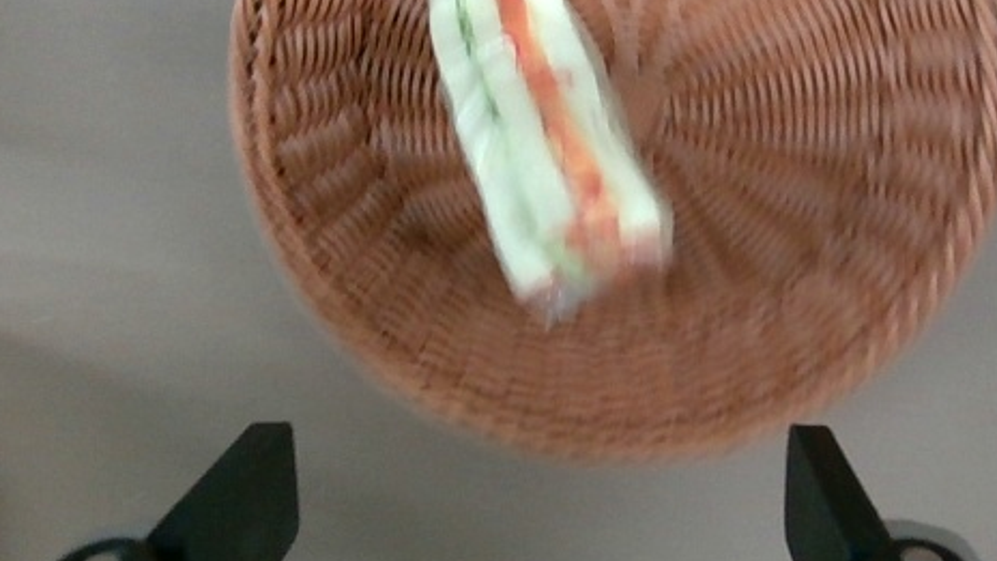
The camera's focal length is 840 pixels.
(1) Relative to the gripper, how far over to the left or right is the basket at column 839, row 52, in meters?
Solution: 0.107 meters right, more or less.
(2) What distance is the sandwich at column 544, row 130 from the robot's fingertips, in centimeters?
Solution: About 12.0 centimeters straight-line.
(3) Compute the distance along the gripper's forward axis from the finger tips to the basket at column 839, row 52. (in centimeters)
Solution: 19.1 centimeters ahead.
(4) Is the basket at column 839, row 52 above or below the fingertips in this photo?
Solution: In the photo, the basket at column 839, row 52 is above the fingertips.
